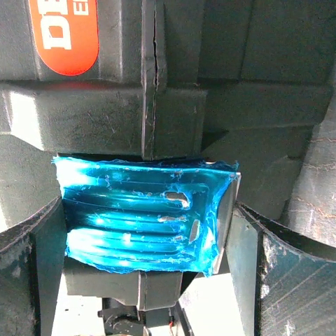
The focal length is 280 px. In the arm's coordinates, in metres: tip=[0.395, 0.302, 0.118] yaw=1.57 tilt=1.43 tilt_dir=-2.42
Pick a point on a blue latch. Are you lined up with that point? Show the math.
Blue latch: pixel (139, 217)
Going straight down, the gripper lands at: (318, 193)
Offset right in the image ~ 0.029 m, after correcting for the viewing angle (in raw pixels, the point is left of the landing spot)
Offset up in the image ~ -0.002 m
Image right, in the arm's axes = (cos(yaw), sin(yaw)) = (cos(1.57), sin(1.57)) = (0.001, 1.000)
Image up, in the arm's axes = (-sin(yaw), cos(yaw)) = (-1.000, 0.001)
Move = offset right * image right + offset up * image up = 0.029 * (0.001, 1.000) + (-0.002) * (-1.000, 0.001) = (0.002, 0.029) m
Goal = tip + move = (0.395, 0.302) + (0.002, 0.029) = (0.397, 0.331) m
Length of the move = sqrt(0.002**2 + 0.029**2) = 0.029 m
Lined up (within 0.02 m)? 0.029 >= 0.02, so no
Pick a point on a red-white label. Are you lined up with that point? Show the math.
Red-white label: pixel (65, 35)
Going straight down, the gripper lands at: (318, 193)
Offset right in the image ~ 0.037 m, after correcting for the viewing angle (in raw pixels, the point is left of the landing spot)
Offset up in the image ~ 0.069 m
Image right, in the arm's axes = (cos(yaw), sin(yaw)) = (cos(1.57), sin(1.57)) = (0.001, 1.000)
Image up, in the arm's axes = (-sin(yaw), cos(yaw)) = (-1.000, 0.001)
Move = offset right * image right + offset up * image up = 0.037 * (0.001, 1.000) + 0.069 * (-1.000, 0.001) = (-0.069, 0.037) m
Goal = tip + move = (0.395, 0.302) + (-0.069, 0.037) = (0.326, 0.339) m
Length of the move = sqrt((-0.069)**2 + 0.037**2) = 0.078 m
Lined up (within 0.02 m)? 0.078 >= 0.02, so no
